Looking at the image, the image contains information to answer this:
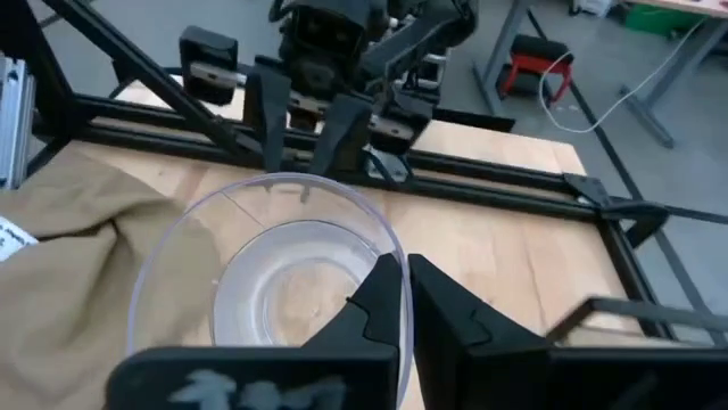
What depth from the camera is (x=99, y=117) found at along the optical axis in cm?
48.7

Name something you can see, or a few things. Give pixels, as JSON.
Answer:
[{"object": "small clear cup", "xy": [267, 273]}]

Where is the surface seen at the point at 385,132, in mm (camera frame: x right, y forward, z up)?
(16, 298, 60)

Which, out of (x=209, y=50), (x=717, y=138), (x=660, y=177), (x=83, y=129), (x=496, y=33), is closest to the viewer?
(x=209, y=50)

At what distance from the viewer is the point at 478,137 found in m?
0.590

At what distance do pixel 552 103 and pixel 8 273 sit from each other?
259.1cm

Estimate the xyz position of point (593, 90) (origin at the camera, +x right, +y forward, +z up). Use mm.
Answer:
(1599, 2555, 813)

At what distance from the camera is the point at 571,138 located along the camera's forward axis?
2.147m

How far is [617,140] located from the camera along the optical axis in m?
2.185

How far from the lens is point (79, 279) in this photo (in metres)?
0.316

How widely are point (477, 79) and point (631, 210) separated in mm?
2180

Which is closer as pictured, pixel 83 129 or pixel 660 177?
pixel 83 129

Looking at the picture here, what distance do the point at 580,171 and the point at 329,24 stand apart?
0.491 m

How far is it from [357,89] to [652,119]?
111.86 inches

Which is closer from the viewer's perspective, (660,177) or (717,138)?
(660,177)

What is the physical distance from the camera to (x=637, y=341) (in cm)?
22.6

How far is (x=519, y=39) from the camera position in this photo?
7.249 feet

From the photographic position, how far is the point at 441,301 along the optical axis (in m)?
0.074
